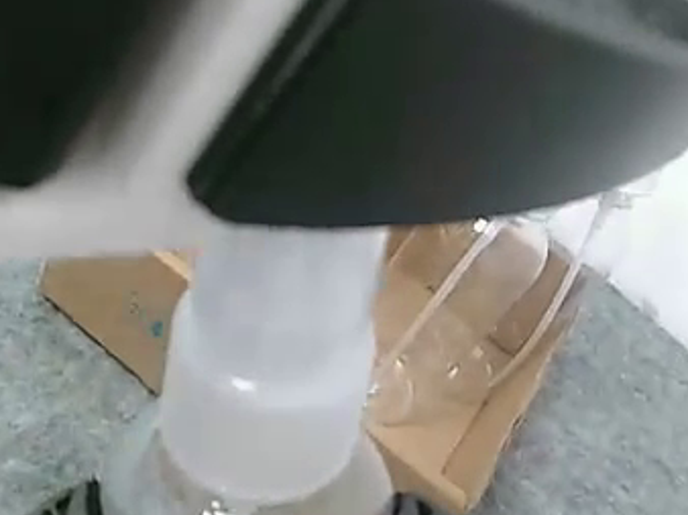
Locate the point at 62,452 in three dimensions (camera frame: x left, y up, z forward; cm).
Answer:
(8.8, -6.1, 27.9)

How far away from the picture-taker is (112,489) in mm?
123

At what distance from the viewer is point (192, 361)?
0.330 ft

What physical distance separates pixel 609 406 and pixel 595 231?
0.335 ft

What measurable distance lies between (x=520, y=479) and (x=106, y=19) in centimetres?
34.6

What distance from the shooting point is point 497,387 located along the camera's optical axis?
0.386 m

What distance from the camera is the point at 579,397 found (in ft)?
1.421

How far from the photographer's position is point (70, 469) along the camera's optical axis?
0.906 ft

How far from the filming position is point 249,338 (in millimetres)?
95

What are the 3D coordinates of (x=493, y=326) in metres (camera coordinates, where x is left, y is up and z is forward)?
(-0.061, -0.029, 0.384)

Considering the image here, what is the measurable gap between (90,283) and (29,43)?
24.7 centimetres

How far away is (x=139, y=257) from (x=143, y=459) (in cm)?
16.6

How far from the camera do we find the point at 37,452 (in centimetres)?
27.4

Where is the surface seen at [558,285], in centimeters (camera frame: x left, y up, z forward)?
(-8.1, -1.1, 36.0)

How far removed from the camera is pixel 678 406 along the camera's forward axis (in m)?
0.467

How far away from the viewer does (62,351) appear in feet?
1.006
